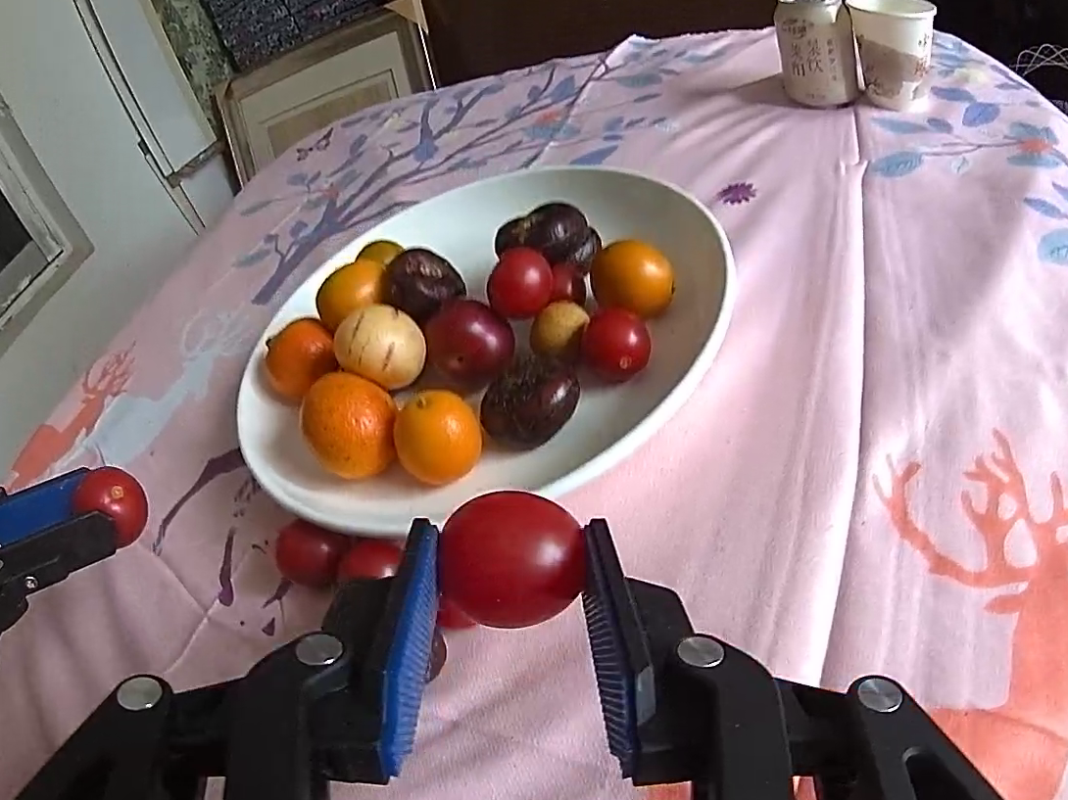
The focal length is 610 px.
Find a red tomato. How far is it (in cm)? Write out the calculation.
Location: (509, 550)
Opposite edges: (512, 492), (512, 627)
Size in pixels = 627 - 492 = 135 px
Physical size ≈ 2.8 cm
Distance = focal length * physical size / size in pixels = 610 * 2.8 / 135 = 12.7 cm
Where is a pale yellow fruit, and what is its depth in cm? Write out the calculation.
Location: (379, 343)
Opposite edges: (339, 324), (424, 364)
Size in pixels = sqrt((424 - 339)^2 + (364 - 324)^2) = 94 px
Physical size ≈ 4.0 cm
Distance = focal length * physical size / size in pixels = 610 * 4.0 / 94 = 26.0 cm
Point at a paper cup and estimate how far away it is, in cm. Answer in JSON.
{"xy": [891, 24], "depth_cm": 31.3}
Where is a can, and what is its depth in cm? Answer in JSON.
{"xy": [814, 38], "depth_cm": 36.1}
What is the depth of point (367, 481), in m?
0.261
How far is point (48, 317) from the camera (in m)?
1.070
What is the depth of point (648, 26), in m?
1.052
